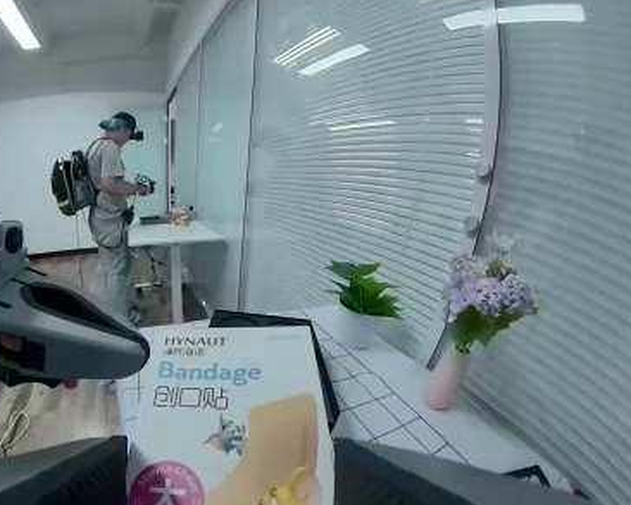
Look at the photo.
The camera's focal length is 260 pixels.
Between the spot at pixel (162, 319) and the small white-and-blue cardboard bandage package at (231, 442), the one more in the foreground is the small white-and-blue cardboard bandage package at (231, 442).
In camera coordinates, the spot at pixel (114, 411) has a depth of 34.4 in.
The distance between the lens and the spot at pixel (402, 367) is 22.6 in.
In this image, the depth of the spot at pixel (357, 447) is roughly 2.9 in.
The distance from the camera to the spot at pixel (90, 324) is 4.3 in.
Looking through the camera, the spot at pixel (387, 404) is about 17.5 in away.
Straight-line distance, the spot at pixel (90, 324) to the spot at pixel (357, 447): 6.0 in.
The picture puts the spot at pixel (247, 102) at a depth of 55.2 in.
